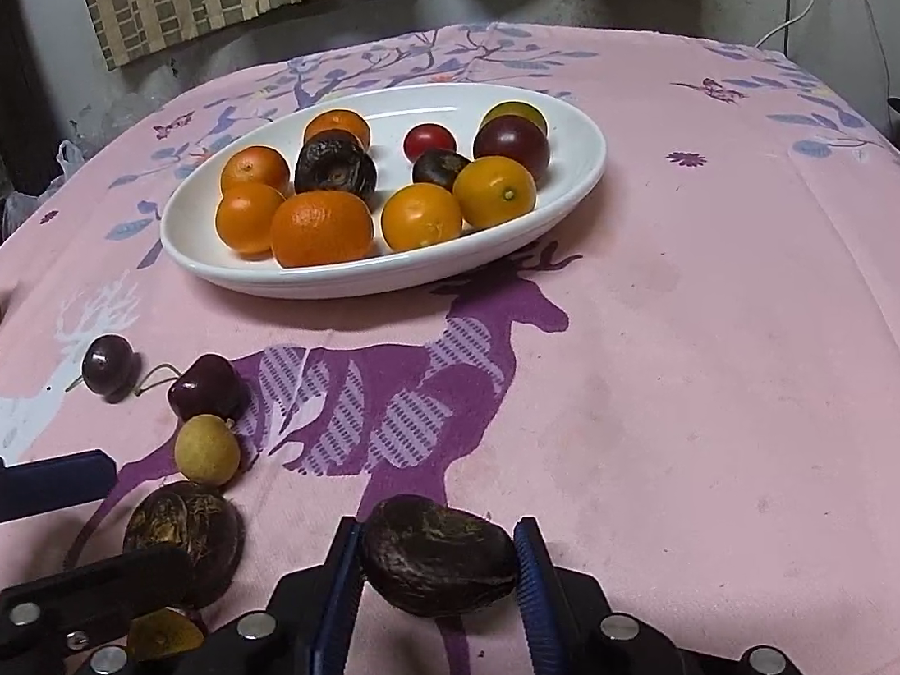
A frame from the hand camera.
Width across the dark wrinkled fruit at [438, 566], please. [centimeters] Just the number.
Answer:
4
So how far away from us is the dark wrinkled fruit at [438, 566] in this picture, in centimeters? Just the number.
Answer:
10
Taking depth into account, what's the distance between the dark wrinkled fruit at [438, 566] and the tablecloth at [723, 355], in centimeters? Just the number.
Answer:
13
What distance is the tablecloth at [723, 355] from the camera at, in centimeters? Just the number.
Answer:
17
